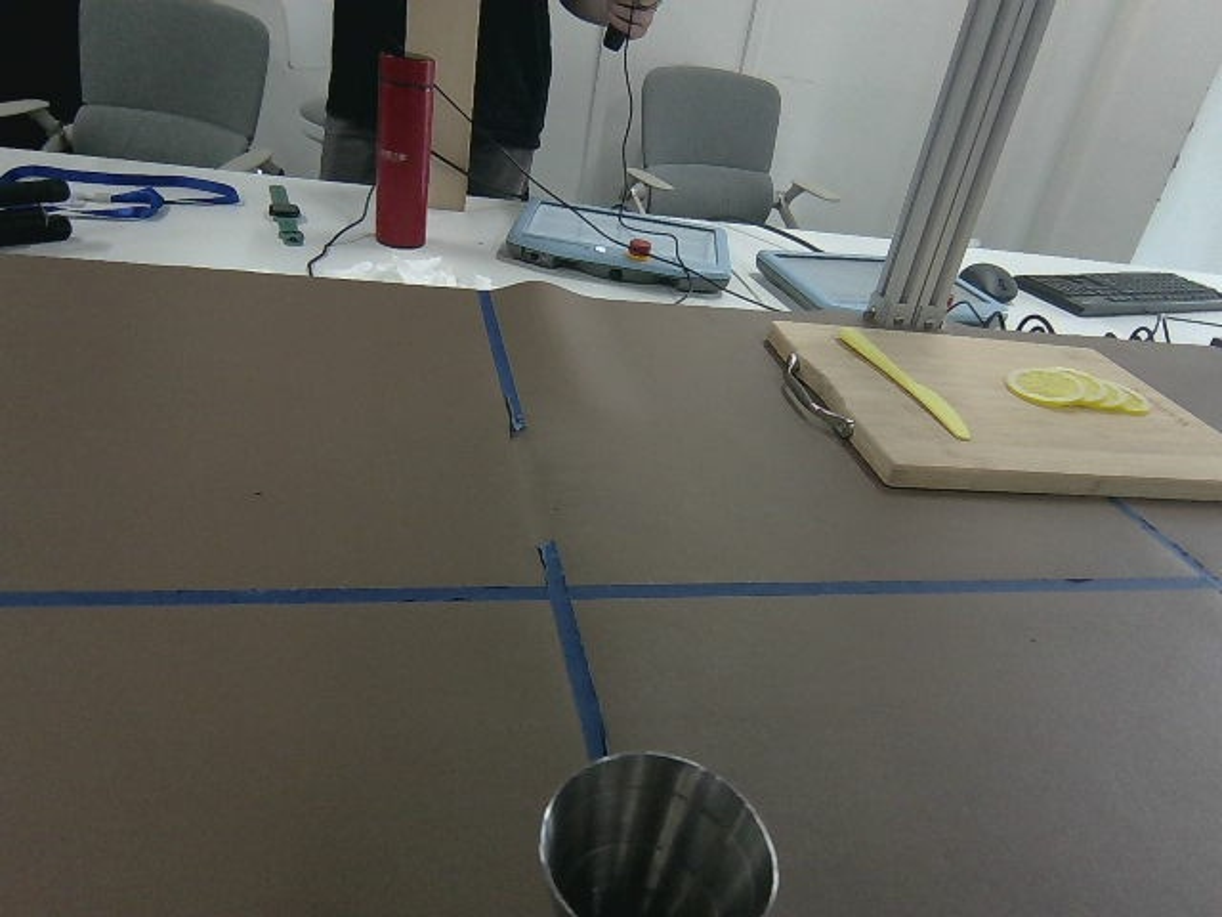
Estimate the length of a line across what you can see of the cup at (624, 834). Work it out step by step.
True size ≈ 4.6 cm
Opposite edges: (541, 834), (766, 834)
Size in the image = 766 - 541 = 225 px
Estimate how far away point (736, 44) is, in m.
2.54
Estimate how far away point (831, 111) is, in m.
2.71
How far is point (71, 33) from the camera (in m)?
1.99
